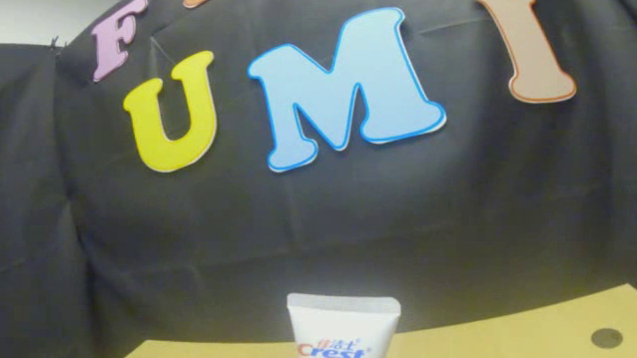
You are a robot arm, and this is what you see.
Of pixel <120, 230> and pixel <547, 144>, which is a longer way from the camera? Pixel <120, 230>.
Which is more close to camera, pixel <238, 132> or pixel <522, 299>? Pixel <522, 299>.
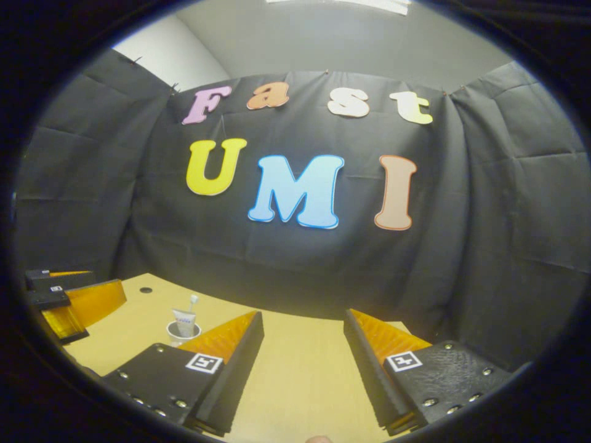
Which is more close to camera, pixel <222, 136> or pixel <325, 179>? Pixel <325, 179>.
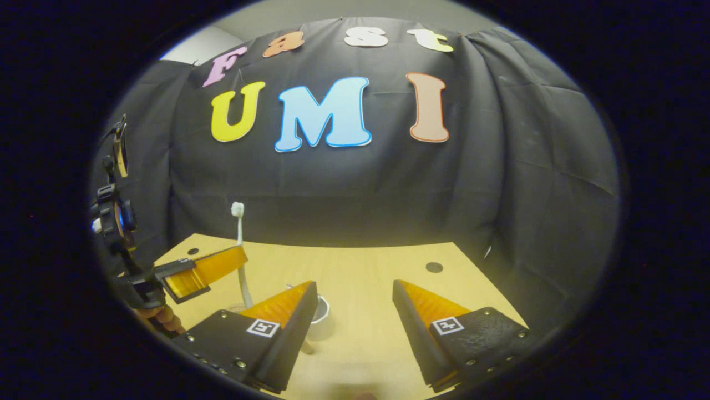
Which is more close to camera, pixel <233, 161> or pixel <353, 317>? Pixel <353, 317>.
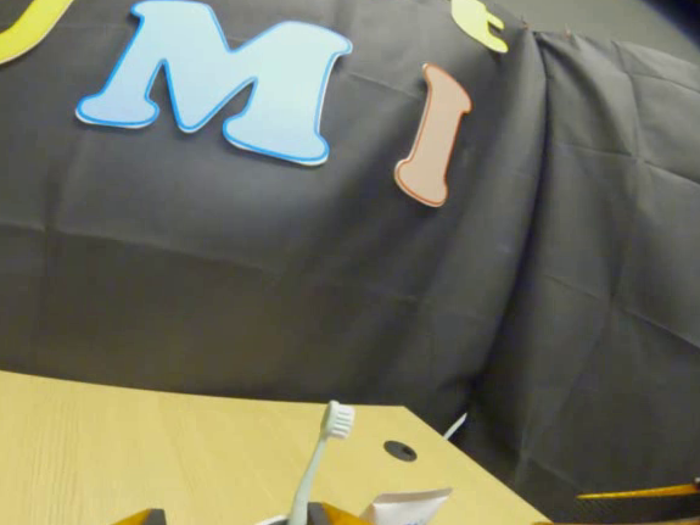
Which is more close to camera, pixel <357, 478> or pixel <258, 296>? Pixel <357, 478>.
